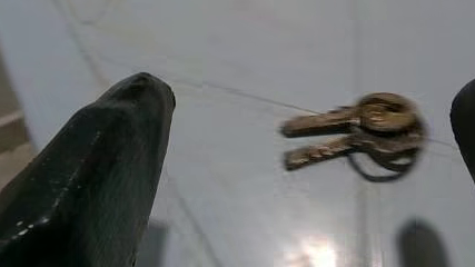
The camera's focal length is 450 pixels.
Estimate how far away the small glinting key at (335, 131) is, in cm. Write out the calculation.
Real size ≈ 4.8 cm
Edge pixels: (281, 131), (423, 131)
Apparent size = 423 − 281 = 142 px
Distance from the camera = focal length × real size ÷ apparent size = 450 × 4.8 ÷ 142 = 15.2 cm
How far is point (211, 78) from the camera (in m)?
0.173
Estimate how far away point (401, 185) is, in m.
0.144
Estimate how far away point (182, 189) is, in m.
0.141
